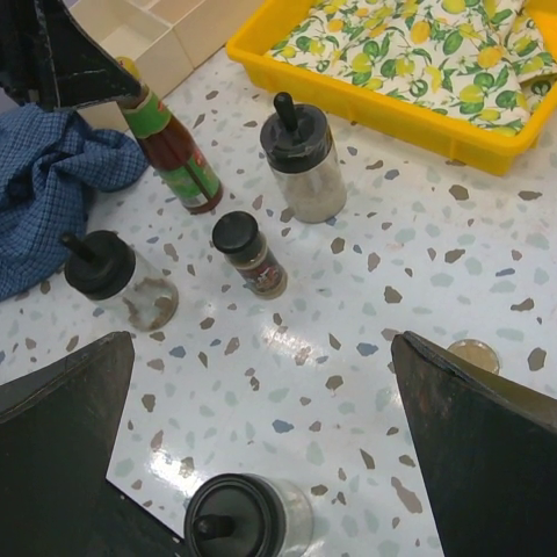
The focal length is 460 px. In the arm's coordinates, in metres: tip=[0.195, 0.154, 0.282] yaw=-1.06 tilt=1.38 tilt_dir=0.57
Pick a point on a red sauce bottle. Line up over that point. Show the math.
Red sauce bottle: pixel (168, 145)
Spot straight below the gripper: (364, 453)
Offset right in the image ≈ -0.146 m
Offset up in the image ≈ 0.276 m
Image right, in the arm's axes = (cos(yaw), sin(yaw)) = (cos(-1.06), sin(-1.06)) = (0.489, -0.872)
Image up, in the arm's axes = (-sin(yaw), cos(yaw)) = (0.872, 0.489)
Move = offset right × image right + offset up × image up = -0.146 × (0.489, -0.872) + 0.276 × (0.872, 0.489) = (0.169, 0.262) m
New position = tip + move = (0.195, 0.154) + (0.169, 0.262) = (0.364, 0.416) m
Length of the move = √(0.169² + 0.262²) = 0.312 m
Lined up before the move (within 0.02 m)? 0.312 ≥ 0.02, so no
